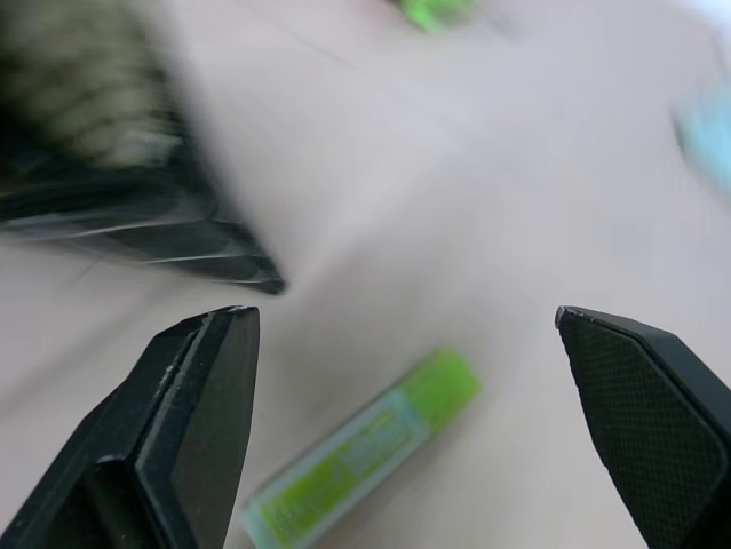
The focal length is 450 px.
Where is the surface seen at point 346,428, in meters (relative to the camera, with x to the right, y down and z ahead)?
(-0.008, 0.062, 0.181)

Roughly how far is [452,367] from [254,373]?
4.86 inches

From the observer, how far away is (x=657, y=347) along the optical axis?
0.073 m

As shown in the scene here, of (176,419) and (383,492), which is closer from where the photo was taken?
(176,419)

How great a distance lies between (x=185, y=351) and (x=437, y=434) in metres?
0.151

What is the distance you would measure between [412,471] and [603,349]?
0.406 ft

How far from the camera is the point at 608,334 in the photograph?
0.272 ft

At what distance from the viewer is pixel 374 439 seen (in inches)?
7.10

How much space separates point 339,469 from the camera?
6.76 inches

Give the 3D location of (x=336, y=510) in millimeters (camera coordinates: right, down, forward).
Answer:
(-11, 88, 167)

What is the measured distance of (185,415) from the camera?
6.0 centimetres

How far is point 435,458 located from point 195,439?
15.0 centimetres

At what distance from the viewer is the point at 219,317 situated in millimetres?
79

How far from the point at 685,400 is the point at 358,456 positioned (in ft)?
0.437

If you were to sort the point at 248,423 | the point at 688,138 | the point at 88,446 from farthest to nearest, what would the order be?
1. the point at 688,138
2. the point at 248,423
3. the point at 88,446

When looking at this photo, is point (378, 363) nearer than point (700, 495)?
No

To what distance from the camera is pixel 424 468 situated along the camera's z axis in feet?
0.615

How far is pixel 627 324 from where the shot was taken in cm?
8.2

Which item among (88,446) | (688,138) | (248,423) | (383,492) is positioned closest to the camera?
(88,446)

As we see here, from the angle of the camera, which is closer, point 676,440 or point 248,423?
point 676,440

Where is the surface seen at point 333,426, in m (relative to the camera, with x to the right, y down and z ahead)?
(-0.013, 0.063, 0.189)

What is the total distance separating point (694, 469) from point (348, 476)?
13.2 centimetres

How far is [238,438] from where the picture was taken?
0.081 meters
